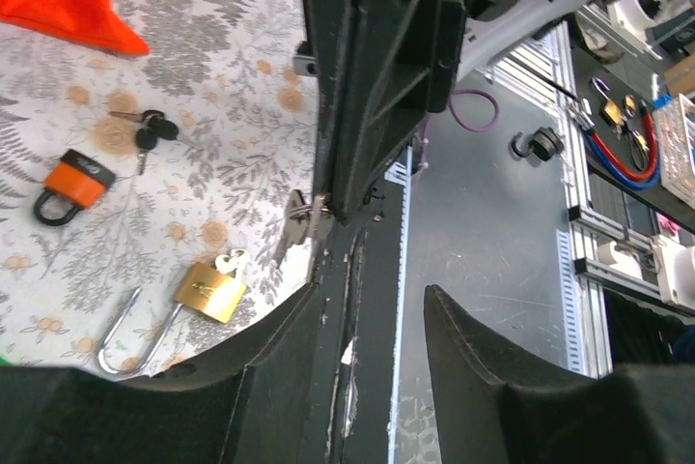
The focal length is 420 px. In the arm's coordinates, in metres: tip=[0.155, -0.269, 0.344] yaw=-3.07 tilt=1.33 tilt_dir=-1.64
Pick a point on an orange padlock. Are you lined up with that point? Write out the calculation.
Orange padlock: at (78, 181)
Where the gripper would land if lowered straight down: (210, 373)
Error right in the image ≈ -0.149 m
Error up in the image ≈ 0.161 m
Image right, in the arm's axes = (cos(yaw), sin(yaw)) = (cos(-3.07), sin(-3.07)) = (-0.997, -0.072)
Image up, in the arm's axes = (-sin(yaw), cos(yaw)) = (0.072, -0.997)
Move = error right × image right + error up × image up = -0.149 × (-0.997, -0.072) + 0.161 × (0.072, -0.997) = (0.160, -0.150) m
New position = tip + move = (0.155, -0.269) + (0.160, -0.150) = (0.315, -0.419) m
Distance to move = √(0.160² + (-0.150)²) = 0.219 m
Lined up (within 0.02 m)? 0.219 ≥ 0.02, so no
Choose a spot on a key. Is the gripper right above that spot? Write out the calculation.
Key: at (146, 139)
Where the gripper would land if lowered straight down: (210, 373)
Error right in the image ≈ -0.107 m
Error up in the image ≈ 0.234 m
Image right, in the arm's axes = (cos(yaw), sin(yaw)) = (cos(-3.07), sin(-3.07)) = (-0.997, -0.072)
Image up, in the arm's axes = (-sin(yaw), cos(yaw)) = (0.072, -0.997)
Move = error right × image right + error up × image up = -0.107 × (-0.997, -0.072) + 0.234 × (0.072, -0.997) = (0.124, -0.226) m
New position = tip + move = (0.155, -0.269) + (0.124, -0.226) = (0.279, -0.495) m
Distance to move = √(0.124² + (-0.226)²) = 0.258 m
Lined up (within 0.02 m)? 0.258 ≥ 0.02, so no
